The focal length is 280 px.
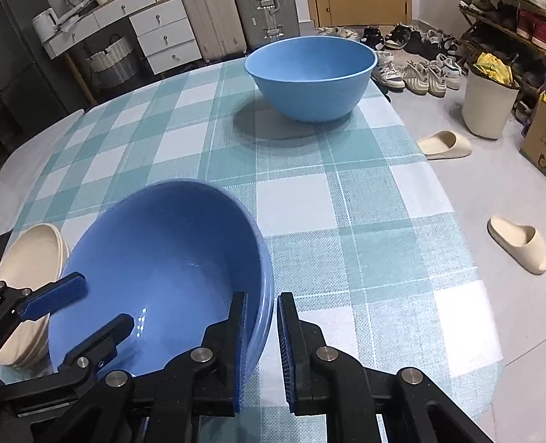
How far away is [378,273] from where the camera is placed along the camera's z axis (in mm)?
222

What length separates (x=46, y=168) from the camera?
18.04 inches

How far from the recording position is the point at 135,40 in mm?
1455

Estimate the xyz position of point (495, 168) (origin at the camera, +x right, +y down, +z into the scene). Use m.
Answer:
(0.856, -0.215, 0.800)

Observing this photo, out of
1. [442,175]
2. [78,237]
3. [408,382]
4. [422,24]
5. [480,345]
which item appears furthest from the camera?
[422,24]

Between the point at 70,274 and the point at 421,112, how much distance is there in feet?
4.220

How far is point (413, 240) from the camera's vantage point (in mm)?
233

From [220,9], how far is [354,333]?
177.4 cm

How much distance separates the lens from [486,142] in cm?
88.0

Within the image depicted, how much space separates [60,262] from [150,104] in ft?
1.264

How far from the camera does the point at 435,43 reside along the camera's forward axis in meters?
1.286

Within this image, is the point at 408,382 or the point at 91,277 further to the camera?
the point at 91,277

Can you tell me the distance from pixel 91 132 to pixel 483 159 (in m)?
1.259

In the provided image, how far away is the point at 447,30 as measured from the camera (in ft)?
4.692

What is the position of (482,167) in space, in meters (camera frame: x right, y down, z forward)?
(0.787, -0.210, 0.810)

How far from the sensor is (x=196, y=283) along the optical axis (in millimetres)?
204

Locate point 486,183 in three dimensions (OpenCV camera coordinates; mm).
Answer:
(763, -144, 769)

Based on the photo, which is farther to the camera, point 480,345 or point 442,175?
point 442,175

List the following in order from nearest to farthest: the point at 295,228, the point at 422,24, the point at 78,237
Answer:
1. the point at 295,228
2. the point at 78,237
3. the point at 422,24

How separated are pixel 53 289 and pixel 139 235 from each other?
82 millimetres

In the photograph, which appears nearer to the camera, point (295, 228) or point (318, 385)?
point (318, 385)

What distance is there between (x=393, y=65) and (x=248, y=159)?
48.61 inches

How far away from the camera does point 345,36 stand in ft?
4.641
